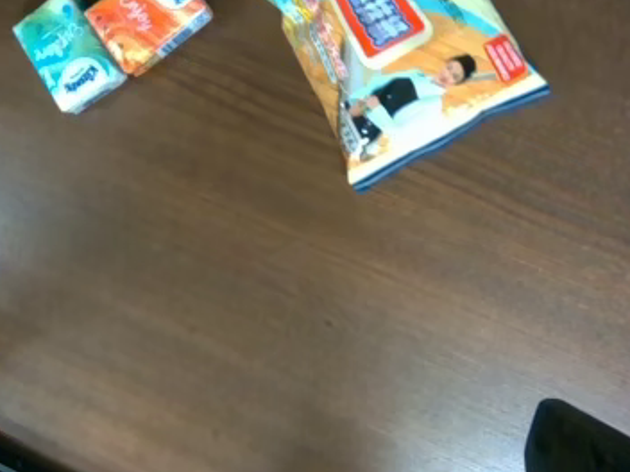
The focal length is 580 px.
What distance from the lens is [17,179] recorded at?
0.436 metres

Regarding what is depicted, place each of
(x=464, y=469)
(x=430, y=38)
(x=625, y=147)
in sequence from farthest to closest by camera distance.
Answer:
1. (x=464, y=469)
2. (x=625, y=147)
3. (x=430, y=38)

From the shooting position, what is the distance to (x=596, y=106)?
402mm

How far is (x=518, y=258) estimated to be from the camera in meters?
0.415

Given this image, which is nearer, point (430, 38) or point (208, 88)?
point (430, 38)

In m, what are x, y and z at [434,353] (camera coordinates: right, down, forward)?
(0.082, 0.082, 0.426)

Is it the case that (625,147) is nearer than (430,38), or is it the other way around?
(430,38)

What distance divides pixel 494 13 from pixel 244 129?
0.182 m

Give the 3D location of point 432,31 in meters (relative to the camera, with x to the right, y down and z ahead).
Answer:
(0.074, -0.131, 0.378)

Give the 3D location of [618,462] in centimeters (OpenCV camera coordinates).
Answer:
(3.8, 2.9, 7.9)

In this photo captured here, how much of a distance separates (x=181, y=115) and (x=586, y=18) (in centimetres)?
28.2

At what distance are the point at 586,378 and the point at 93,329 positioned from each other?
35.8 centimetres

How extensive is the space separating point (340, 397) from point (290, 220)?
5.30 inches

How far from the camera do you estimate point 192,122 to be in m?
0.422

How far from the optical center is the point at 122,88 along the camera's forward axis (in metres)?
0.422

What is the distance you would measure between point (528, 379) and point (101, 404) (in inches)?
12.55

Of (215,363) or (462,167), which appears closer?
(462,167)

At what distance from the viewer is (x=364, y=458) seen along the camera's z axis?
438mm

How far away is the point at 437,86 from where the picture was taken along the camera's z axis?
0.380m

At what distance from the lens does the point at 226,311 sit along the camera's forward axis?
434mm

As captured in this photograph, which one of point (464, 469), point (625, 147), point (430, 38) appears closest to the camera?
point (430, 38)

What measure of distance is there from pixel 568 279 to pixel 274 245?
0.659 ft

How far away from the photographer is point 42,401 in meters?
0.453
